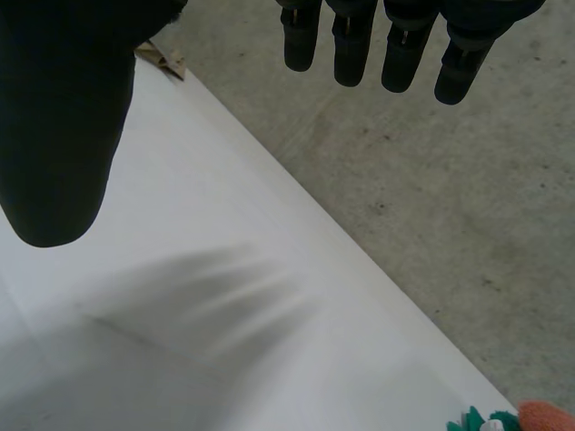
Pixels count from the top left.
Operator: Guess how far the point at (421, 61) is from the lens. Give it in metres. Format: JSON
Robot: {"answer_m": 0.590}
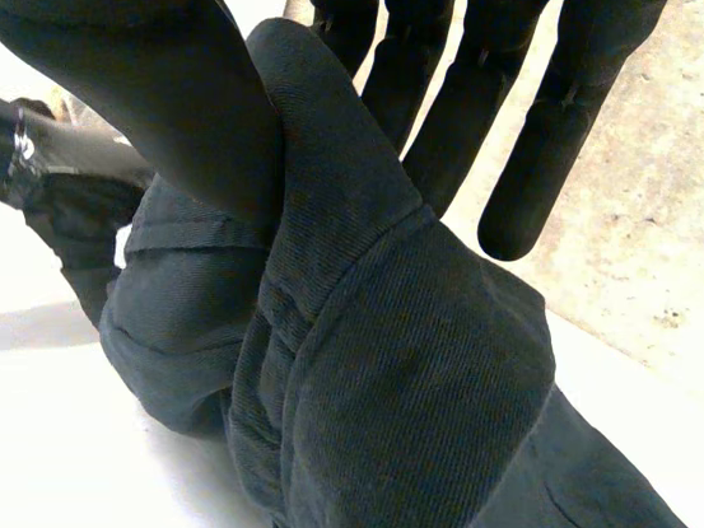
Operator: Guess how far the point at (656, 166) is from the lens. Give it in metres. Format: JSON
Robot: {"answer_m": 0.600}
